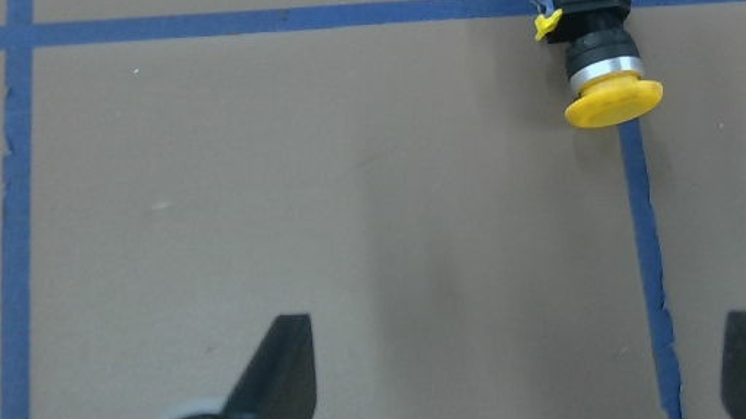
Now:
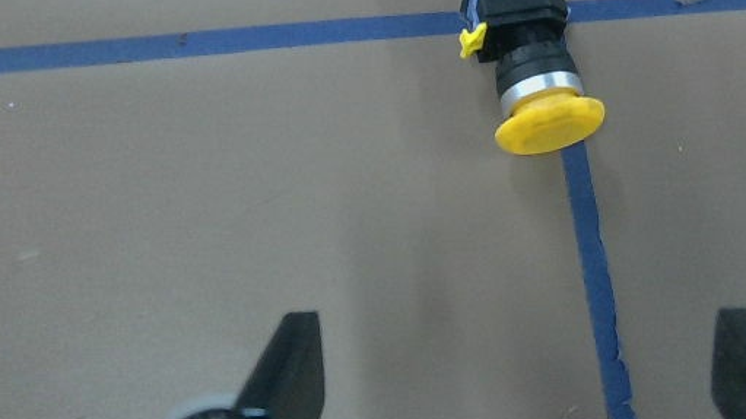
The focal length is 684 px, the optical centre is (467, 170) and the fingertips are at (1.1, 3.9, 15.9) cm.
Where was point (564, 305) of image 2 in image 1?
[618, 262]
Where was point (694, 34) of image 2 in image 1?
[737, 21]
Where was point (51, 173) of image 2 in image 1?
[175, 133]
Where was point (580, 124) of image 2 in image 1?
[641, 104]
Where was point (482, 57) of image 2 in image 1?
[552, 38]
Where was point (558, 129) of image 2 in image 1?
[622, 107]
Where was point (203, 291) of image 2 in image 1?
[310, 242]
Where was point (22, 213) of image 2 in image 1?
[152, 169]
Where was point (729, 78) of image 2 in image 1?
out of view
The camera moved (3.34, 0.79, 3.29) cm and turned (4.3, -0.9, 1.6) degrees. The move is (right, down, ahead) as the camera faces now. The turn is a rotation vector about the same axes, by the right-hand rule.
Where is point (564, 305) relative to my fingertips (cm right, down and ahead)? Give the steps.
Match in image 1: (618, 262)
Lens distortion: small
With the camera's turn undone = (618, 262) rotated by (-4.3, 0.9, -1.6) degrees = (635, 311)
Parallax in x = 635 - 564 = 71 px
Pixels from centre = 635 - 467 = 168 px
Depth = (focal length · move right - pixels from centre · move ahead) / parallax = (684 · 3.34 - 168 · 3.29) / 71 = (2284.56 - 552.72) / 71 = 1731.84 / 71 = 24.4 cm
Right of the camera = (x - centre x) · depth / focal length = (564 - 467) · 24.4 / 684 = 3.5 cm
Down from the camera = (y - centre y) · depth / focal length = (305 - 170) · 24.4 / 684 = 4.8 cm
From the fingertips = (right, down, depth) - fingertips = (3.5, 4.8, 24.4) - (1.1, 3.9, 15.9) = (2.4, 0.9, 8.5) cm
Between the fingers? no
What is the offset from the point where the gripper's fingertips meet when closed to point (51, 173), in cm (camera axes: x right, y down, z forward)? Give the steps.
Match in image 1: (175, 133)
Lens distortion: small
With the camera's turn undone = (175, 133) rotated by (-4.3, 0.9, -1.6) degrees = (188, 192)
Parallax in x = 188 - 51 = 137 px
Pixels from centre = 188 - 467 = -279 px
Depth = (focal length · move right - pixels from centre · move ahead) / parallax = (684 · 3.34 - (-279) · 3.29) / 137 = (2284.56 - (-917.91)) / 137 = 3202.47 / 137 = 23.4 cm
Right of the camera = (x - centre x) · depth / focal length = (51 - 467) · 23.4 / 684 = -14.2 cm
Down from the camera = (y - centre y) · depth / focal length = (173 - 170) · 23.4 / 684 = 0.1 cm
From the fingertips = (right, down, depth) - fingertips = (-14.2, 0.1, 23.4) - (1.1, 3.9, 15.9) = (-15.3, -3.8, 7.5) cm
Between the fingers? no
